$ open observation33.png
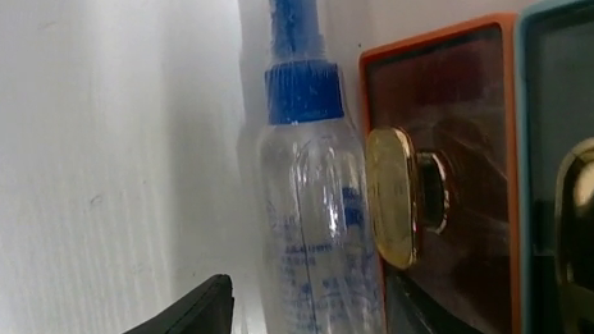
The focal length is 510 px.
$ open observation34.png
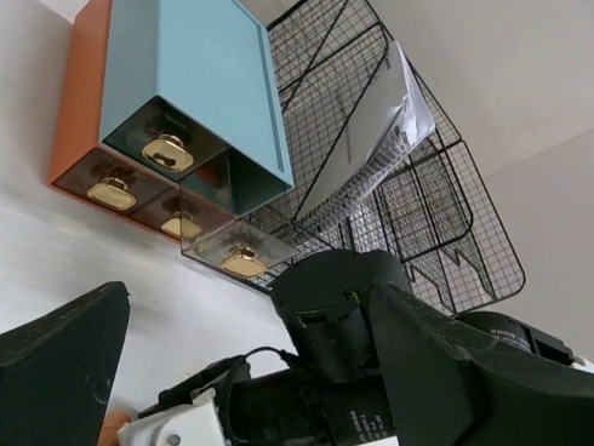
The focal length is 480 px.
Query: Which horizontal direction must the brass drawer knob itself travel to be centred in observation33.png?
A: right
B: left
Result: B
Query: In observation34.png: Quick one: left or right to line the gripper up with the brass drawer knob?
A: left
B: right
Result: A
